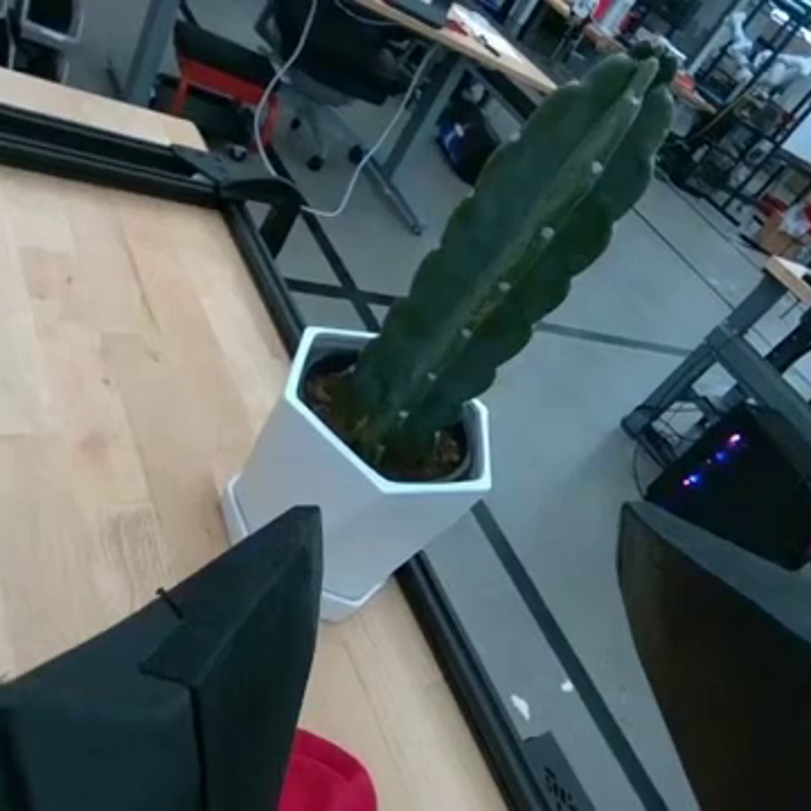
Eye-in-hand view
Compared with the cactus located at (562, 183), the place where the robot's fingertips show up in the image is lower.
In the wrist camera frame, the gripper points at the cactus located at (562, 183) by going up.
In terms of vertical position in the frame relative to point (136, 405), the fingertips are further down.
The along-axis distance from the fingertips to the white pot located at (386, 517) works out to 25.3cm.
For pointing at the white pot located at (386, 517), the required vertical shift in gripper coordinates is down.
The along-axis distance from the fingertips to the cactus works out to 24.5cm.
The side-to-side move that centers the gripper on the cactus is 6.3cm right.
